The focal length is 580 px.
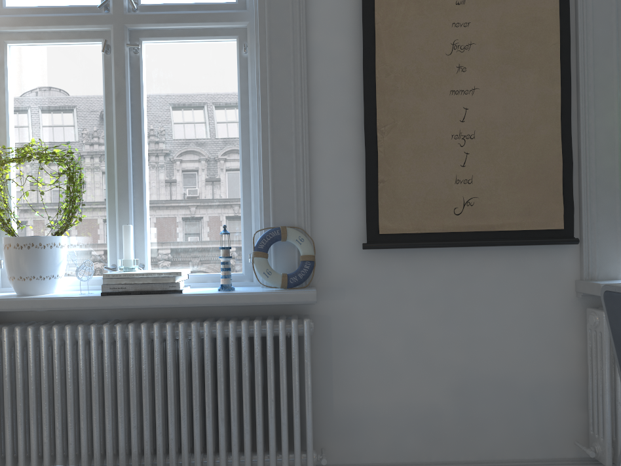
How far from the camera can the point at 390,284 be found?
84.7 inches

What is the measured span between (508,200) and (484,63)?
1.66ft

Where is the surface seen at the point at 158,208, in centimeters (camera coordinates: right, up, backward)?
(-59, 9, -227)

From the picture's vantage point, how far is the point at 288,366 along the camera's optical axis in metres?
2.14

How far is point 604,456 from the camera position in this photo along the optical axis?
2.02 m

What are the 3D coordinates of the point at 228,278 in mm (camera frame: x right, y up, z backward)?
(-288, -162, -2047)

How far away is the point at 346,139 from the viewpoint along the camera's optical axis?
2.16 m

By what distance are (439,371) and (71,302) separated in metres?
1.33

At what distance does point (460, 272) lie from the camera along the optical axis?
2155 millimetres

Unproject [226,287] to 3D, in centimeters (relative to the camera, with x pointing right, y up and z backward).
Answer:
(-29, -19, -204)

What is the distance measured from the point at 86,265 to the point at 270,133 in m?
0.88

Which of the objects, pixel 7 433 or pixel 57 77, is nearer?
pixel 7 433

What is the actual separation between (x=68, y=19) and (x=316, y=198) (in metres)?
1.16

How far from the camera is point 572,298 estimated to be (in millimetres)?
2161

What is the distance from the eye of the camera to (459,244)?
2.11 metres

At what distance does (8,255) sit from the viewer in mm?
2036

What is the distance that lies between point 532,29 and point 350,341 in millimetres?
1318

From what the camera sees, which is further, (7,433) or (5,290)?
(5,290)

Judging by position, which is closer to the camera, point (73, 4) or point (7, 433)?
point (7, 433)

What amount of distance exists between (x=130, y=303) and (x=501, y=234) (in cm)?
134

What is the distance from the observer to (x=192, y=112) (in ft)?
7.47
